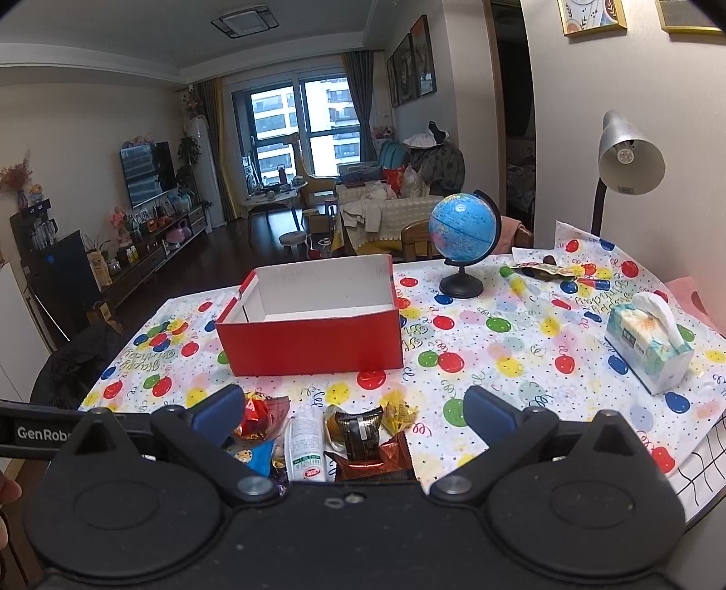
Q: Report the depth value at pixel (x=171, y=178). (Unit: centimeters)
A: In camera coordinates, pixel (x=171, y=178) has a depth of 372.0 cm.
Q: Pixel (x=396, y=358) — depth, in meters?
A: From where the picture was taken, pixel (x=396, y=358) is about 0.490 m away.
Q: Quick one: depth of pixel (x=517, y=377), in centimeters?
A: Relative to the camera, pixel (x=517, y=377) sits at a depth of 44.4 cm.
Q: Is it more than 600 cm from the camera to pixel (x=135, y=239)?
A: no
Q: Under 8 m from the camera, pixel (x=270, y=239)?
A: yes
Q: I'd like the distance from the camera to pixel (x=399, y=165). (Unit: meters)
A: The depth of pixel (x=399, y=165) is 3.081 m.
